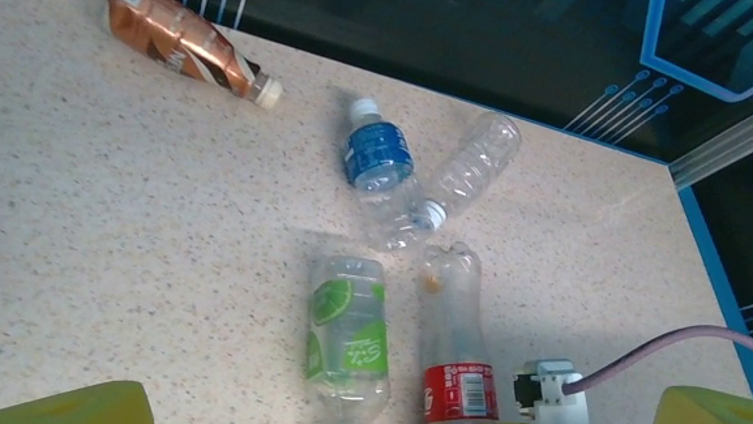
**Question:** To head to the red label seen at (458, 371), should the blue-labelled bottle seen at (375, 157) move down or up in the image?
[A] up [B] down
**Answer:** B

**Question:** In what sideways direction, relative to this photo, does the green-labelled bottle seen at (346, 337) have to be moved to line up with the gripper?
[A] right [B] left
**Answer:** A

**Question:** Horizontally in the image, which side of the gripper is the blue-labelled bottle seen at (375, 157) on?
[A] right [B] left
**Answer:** B

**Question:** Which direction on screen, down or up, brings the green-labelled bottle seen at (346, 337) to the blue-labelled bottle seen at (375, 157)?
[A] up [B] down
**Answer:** A

